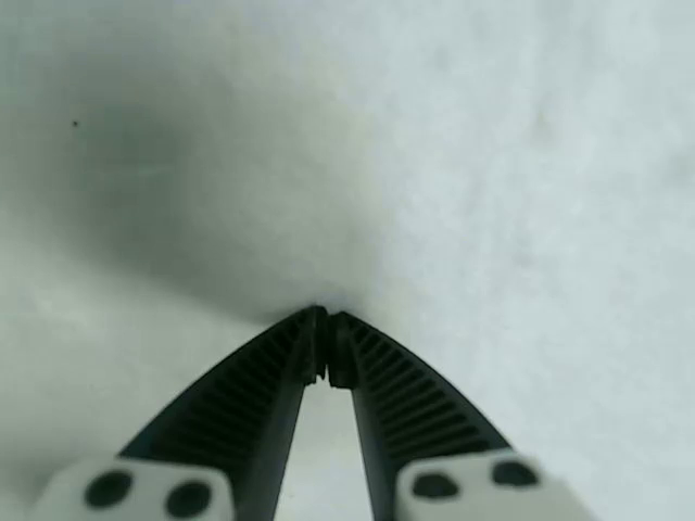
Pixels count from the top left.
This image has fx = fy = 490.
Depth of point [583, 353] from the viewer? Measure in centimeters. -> 15.7 centimeters, roughly.
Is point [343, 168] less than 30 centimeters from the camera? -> Yep.
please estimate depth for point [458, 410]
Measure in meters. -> 0.097 meters.
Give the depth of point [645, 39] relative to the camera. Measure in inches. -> The camera is 4.4 inches from point [645, 39].
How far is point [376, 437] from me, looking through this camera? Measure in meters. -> The camera is 0.091 meters from point [376, 437].
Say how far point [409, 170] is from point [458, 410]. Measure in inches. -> It comes to 2.4 inches.
